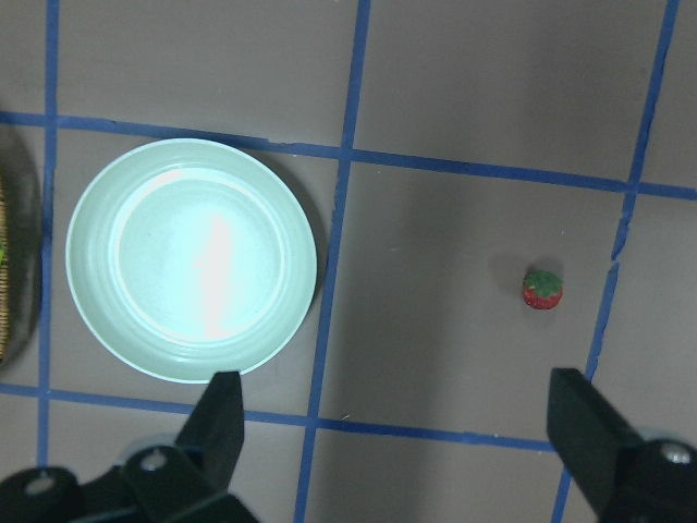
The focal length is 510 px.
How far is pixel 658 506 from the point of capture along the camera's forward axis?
0.083 m

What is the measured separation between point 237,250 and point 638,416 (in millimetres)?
388

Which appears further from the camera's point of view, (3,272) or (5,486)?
(3,272)

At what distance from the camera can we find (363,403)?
0.457 m

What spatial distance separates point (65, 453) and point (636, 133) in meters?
0.571

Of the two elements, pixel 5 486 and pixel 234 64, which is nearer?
pixel 5 486

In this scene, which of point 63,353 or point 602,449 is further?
point 63,353

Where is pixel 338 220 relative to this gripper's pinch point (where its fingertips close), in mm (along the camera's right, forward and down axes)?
(-28, 267, -71)

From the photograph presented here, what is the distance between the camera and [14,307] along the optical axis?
1.435 ft

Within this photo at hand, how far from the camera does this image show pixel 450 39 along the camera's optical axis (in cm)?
40.0

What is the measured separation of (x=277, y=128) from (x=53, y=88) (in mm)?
180

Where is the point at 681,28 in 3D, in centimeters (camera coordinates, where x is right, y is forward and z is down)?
(25.6, 40.0, -18.2)

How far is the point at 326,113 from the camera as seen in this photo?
1.345 ft

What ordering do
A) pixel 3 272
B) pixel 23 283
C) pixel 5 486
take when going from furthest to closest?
pixel 23 283 > pixel 3 272 > pixel 5 486

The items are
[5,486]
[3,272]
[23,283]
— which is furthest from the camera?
[23,283]

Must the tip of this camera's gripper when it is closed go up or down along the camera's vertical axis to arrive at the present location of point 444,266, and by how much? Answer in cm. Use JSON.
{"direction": "up", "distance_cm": 3.3}

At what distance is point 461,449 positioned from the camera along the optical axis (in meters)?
0.466

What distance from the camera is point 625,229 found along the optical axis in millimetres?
430

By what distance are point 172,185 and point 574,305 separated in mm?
354

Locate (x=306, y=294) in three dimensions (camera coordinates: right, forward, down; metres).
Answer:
(-0.041, 0.416, 0.029)

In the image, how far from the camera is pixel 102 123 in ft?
1.346

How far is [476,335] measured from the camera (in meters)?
0.446

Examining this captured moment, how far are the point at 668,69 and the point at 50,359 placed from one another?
573 mm

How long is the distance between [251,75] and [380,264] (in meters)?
0.185

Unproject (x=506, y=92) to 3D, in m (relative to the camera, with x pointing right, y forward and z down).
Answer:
(0.120, 0.408, -0.134)

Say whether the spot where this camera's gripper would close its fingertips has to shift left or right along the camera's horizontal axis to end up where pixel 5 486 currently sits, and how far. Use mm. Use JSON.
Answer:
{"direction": "left", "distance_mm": 76}

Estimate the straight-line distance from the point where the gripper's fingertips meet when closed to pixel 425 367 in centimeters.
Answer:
30.2
